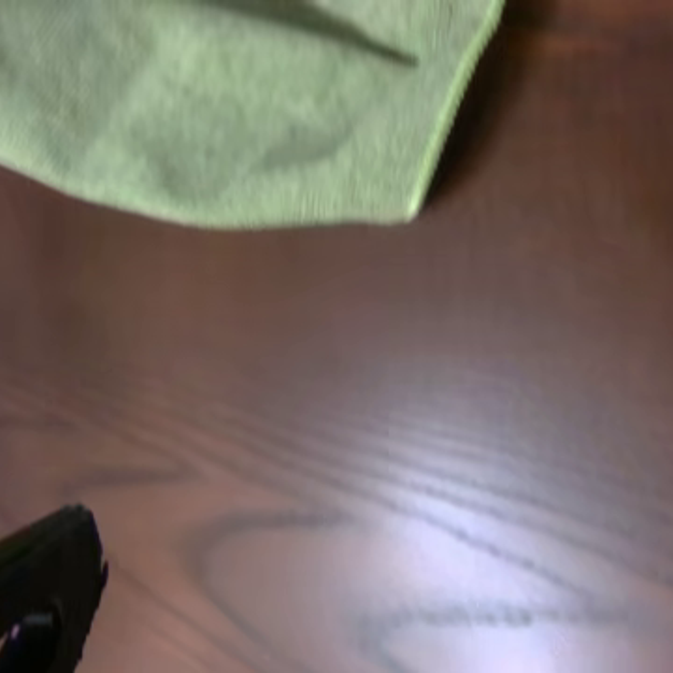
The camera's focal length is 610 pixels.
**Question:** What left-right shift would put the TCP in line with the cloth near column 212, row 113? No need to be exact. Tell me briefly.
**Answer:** 69 mm to the left or so.

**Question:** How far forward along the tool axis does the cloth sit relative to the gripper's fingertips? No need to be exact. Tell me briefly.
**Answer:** Still 182 mm.

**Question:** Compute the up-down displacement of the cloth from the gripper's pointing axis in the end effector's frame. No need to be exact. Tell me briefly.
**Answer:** Just 51 mm up.

